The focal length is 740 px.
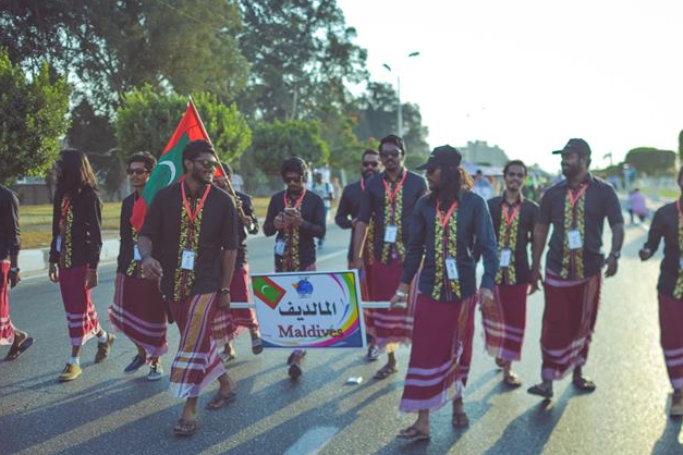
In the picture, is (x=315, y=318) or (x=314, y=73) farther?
(x=314, y=73)

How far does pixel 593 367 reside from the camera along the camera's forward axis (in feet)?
21.7

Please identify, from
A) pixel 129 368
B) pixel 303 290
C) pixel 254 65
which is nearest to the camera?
pixel 303 290

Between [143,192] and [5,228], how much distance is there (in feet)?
4.19

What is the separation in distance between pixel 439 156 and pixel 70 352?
4419mm

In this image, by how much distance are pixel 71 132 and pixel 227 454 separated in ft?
151

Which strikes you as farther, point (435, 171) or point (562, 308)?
point (562, 308)

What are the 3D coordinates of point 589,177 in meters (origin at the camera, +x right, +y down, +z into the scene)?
(2.03, -0.40, 5.93)

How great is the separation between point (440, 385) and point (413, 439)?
0.39 meters

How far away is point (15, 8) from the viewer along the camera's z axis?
42.7 m

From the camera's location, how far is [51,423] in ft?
16.9

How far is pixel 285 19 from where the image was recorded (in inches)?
2654

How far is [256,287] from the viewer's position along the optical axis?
5590mm

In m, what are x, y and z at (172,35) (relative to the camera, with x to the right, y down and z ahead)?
(-9.82, -11.22, 44.43)

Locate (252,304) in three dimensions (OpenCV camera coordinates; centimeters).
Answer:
(-79, 69, 662)

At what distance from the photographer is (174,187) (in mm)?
5179

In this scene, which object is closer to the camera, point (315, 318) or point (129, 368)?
point (315, 318)

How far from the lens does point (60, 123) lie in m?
20.0

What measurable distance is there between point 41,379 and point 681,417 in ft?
16.8

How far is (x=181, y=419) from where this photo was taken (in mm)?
4966

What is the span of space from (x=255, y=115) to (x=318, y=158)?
2217cm

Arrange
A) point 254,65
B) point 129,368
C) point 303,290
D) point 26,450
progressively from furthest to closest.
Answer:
1. point 254,65
2. point 129,368
3. point 303,290
4. point 26,450

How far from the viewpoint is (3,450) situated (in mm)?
4661
